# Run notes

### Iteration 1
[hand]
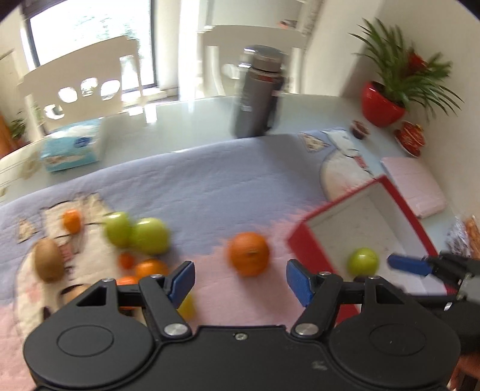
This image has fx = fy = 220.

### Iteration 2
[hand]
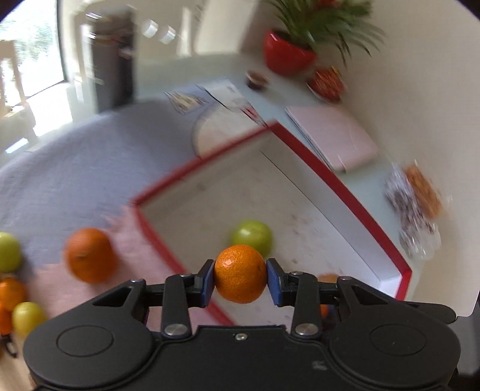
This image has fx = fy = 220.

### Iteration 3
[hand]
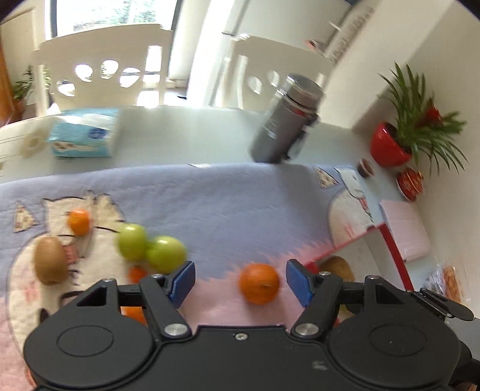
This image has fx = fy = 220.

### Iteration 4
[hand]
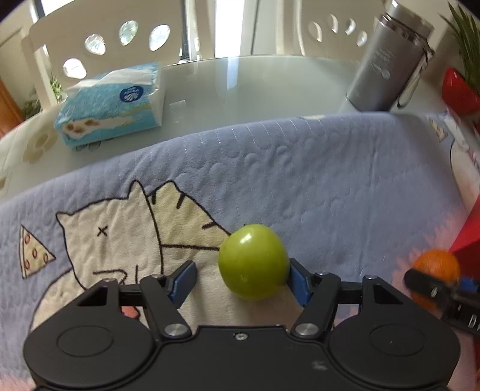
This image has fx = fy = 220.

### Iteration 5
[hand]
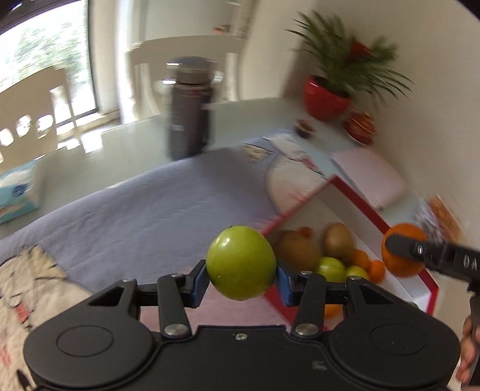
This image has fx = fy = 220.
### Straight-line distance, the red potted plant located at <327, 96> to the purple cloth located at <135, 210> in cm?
I'd say 58cm.

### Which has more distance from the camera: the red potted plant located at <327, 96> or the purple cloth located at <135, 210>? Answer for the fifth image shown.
Farther: the red potted plant

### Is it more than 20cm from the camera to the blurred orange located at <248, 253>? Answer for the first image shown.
yes

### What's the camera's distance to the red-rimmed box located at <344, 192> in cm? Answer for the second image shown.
Around 28cm.

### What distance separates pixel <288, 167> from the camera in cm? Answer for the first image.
Depth: 39cm.

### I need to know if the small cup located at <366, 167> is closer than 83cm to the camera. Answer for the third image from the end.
yes

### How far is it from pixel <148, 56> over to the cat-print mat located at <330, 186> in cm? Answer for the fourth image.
The distance is about 40cm.

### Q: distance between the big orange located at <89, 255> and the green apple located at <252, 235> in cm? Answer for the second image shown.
approx 16cm

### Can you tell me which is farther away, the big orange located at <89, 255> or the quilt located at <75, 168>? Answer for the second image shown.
The quilt sits farther back.

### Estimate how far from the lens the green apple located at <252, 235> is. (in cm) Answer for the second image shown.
It's roughly 23cm from the lens.

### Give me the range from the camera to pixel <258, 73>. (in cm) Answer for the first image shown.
Depth: 32cm.

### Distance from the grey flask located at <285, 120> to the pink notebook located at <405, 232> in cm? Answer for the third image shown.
Around 48cm.

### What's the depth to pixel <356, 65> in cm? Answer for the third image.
59cm, roughly.

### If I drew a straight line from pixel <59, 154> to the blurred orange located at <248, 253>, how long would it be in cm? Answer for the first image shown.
Roughly 40cm in a straight line.

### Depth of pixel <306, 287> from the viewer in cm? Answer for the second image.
About 9cm.

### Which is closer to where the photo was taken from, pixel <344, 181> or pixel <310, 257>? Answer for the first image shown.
Pixel <310, 257> is nearer.

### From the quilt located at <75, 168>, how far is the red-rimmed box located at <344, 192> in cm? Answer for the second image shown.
It's about 37cm.

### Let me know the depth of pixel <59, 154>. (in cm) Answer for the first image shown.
32cm.

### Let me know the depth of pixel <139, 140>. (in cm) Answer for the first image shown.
That's 41cm.

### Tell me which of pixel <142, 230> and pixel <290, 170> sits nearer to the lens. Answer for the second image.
It looks like pixel <142, 230> is nearer.

